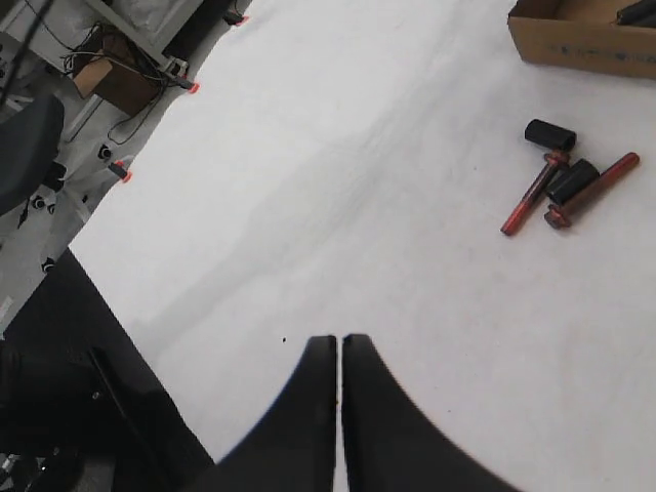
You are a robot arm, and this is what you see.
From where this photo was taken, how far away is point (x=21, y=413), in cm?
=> 48.6 cm
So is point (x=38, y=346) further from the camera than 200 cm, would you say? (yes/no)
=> No
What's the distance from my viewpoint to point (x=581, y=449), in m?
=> 0.296 m
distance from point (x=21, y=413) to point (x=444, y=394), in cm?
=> 40.3 cm
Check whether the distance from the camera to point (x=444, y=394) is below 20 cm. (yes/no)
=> No
